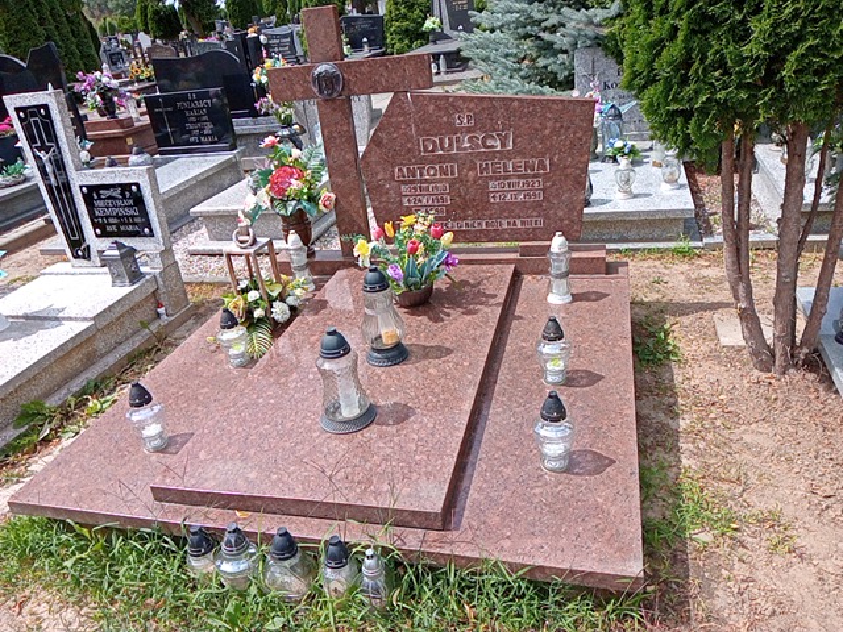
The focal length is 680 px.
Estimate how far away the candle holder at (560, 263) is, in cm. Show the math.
Edges: (559, 231), (559, 304)
True size ≈ 31.3 cm
Size in pixels = 304 − 231 = 73 px
Depth = focal length × true size ÷ size in pixels = 680 × 31.3 ÷ 73 = 291.6 cm
